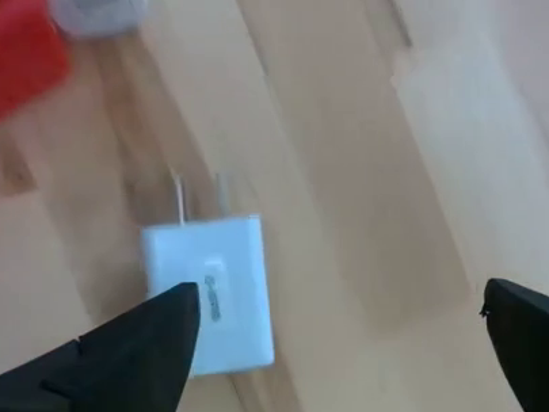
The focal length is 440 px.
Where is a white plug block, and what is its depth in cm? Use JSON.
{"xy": [209, 254], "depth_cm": 14.0}
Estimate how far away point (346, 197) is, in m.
0.169
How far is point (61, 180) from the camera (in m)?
0.156
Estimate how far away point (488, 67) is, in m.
0.177
